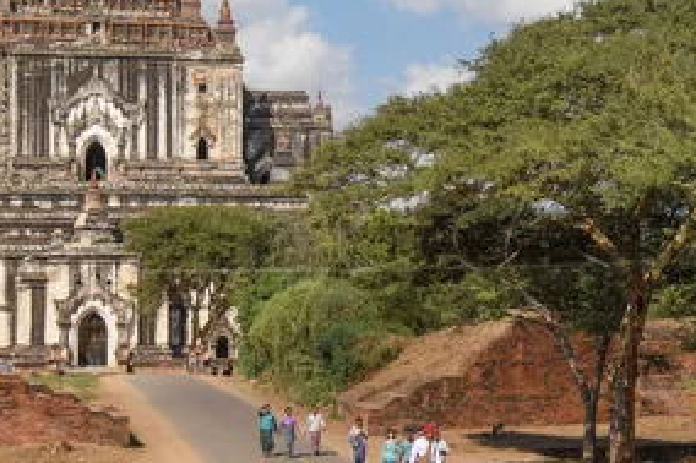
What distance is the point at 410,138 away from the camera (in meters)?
24.8

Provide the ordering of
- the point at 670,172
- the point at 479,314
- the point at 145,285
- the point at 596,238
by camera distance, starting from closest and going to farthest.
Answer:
1. the point at 670,172
2. the point at 596,238
3. the point at 479,314
4. the point at 145,285

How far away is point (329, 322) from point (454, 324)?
435 cm

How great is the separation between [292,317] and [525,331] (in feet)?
33.4

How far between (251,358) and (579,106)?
2949cm

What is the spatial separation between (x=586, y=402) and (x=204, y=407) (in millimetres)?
16040

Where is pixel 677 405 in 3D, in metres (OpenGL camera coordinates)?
(7.85, -4.15, -37.75)

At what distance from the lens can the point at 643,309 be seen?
76.9 ft

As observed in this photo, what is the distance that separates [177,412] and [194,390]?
7.90 m

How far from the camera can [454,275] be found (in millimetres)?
28794

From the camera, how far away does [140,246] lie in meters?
64.1

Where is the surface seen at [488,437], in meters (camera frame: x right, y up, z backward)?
(2.88, -4.21, -32.60)

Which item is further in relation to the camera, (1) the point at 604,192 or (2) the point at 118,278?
(2) the point at 118,278

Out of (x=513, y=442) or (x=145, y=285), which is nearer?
(x=513, y=442)

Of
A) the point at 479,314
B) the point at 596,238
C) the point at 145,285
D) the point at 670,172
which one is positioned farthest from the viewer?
the point at 145,285

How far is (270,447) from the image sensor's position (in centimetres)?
2966

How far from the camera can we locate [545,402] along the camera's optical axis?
35002mm

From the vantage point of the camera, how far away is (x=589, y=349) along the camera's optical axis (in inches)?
1402

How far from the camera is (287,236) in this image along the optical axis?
205ft

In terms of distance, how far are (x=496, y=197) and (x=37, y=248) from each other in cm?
5551

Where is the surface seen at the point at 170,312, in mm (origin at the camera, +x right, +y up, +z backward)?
(-7733, -3527, -70553)

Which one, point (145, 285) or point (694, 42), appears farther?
point (145, 285)

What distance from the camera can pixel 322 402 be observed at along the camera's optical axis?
39.4 m
